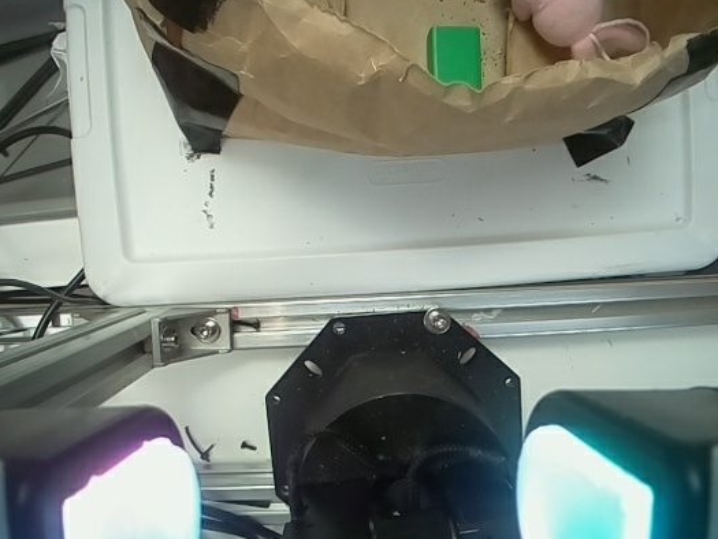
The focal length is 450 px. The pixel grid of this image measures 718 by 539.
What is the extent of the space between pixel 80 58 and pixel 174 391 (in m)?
0.231

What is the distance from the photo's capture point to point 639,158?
0.288 meters

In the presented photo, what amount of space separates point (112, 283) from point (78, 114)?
0.115m

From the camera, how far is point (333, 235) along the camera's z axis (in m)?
0.287

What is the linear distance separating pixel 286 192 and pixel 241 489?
20.0 centimetres

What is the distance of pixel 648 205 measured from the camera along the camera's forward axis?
287 mm

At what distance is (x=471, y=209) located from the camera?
11.31 inches

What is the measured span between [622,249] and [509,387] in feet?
0.374

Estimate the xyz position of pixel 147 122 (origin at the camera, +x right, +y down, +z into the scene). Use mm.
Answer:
(-139, -97, 288)

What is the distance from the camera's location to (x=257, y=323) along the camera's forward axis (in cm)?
28.6

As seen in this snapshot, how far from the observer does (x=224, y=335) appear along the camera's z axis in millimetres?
280

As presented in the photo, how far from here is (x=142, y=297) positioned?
282mm

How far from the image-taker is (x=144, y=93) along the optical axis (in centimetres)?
28.8

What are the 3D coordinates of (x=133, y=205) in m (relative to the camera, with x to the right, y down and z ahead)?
(-0.147, -0.042, 0.287)

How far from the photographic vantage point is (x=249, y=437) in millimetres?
295

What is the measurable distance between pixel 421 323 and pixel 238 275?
11.8cm

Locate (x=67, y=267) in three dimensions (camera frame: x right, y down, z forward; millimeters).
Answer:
(-209, -2, 311)

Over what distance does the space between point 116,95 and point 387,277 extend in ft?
0.706
